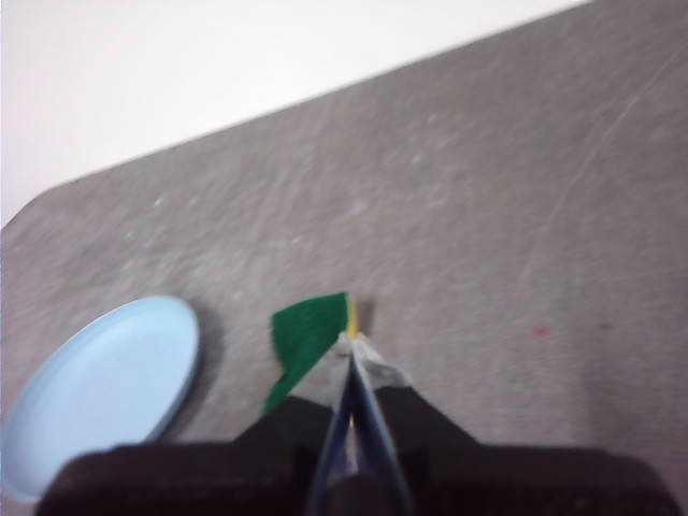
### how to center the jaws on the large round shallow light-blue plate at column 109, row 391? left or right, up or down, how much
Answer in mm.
left: 223 / down: 205

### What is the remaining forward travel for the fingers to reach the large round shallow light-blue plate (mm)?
257

